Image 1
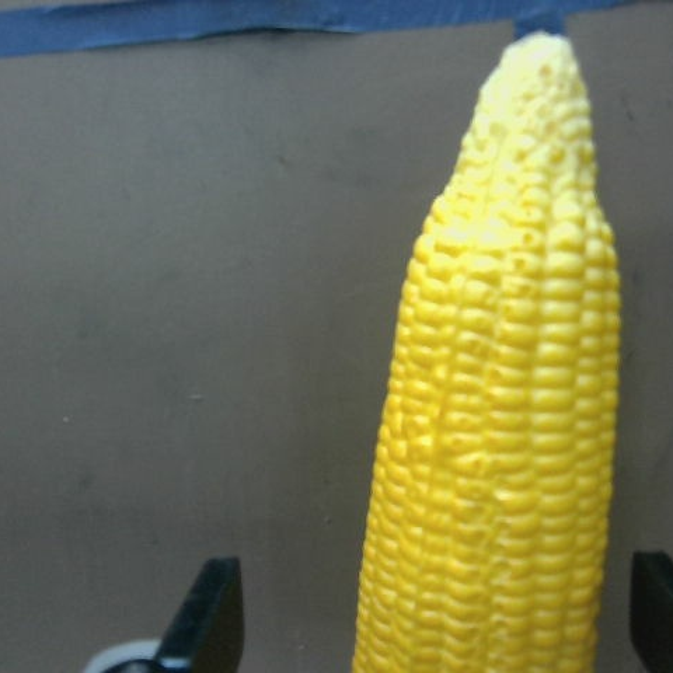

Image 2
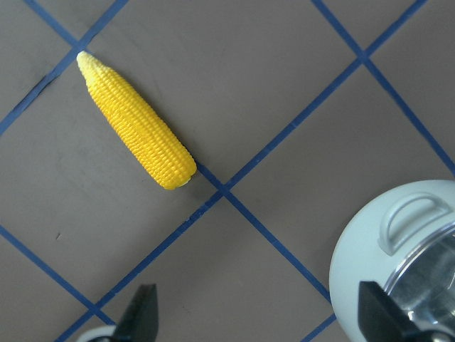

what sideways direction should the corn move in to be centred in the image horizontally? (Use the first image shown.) left
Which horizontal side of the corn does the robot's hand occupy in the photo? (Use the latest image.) right
